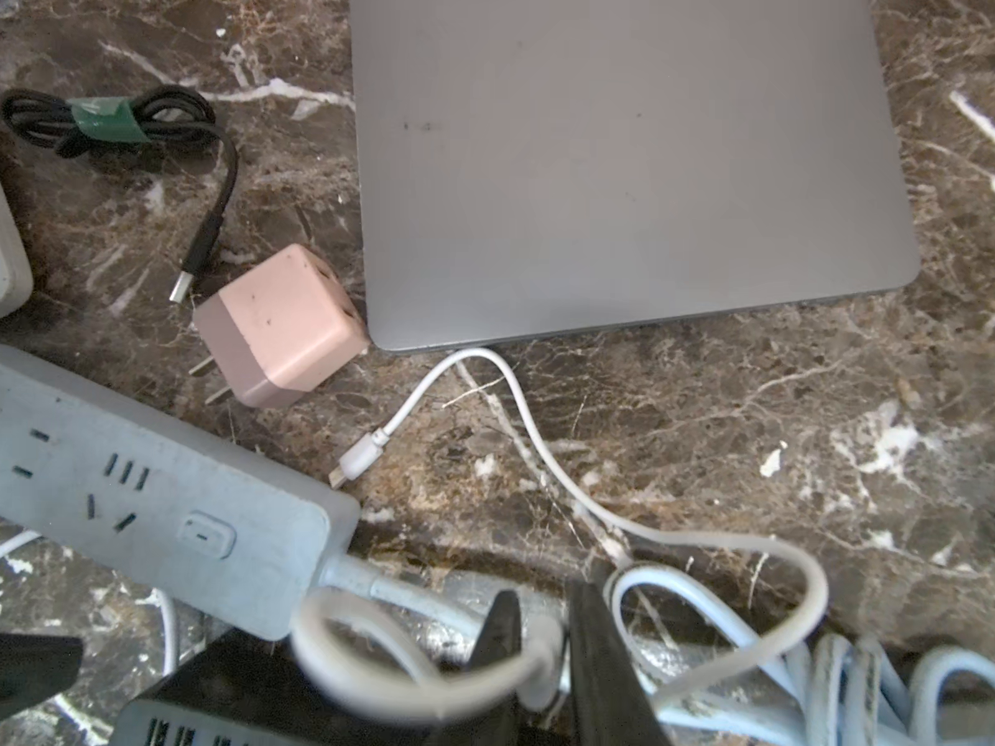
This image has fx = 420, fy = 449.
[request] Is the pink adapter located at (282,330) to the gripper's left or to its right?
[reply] Hmm, left.
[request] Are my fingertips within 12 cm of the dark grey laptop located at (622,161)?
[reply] no
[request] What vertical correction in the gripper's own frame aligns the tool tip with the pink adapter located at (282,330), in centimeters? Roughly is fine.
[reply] The gripper should go 3 cm up.
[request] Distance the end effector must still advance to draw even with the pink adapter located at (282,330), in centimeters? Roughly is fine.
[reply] Approx. 8 cm.
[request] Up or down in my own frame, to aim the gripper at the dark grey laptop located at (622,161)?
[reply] You'd move up.
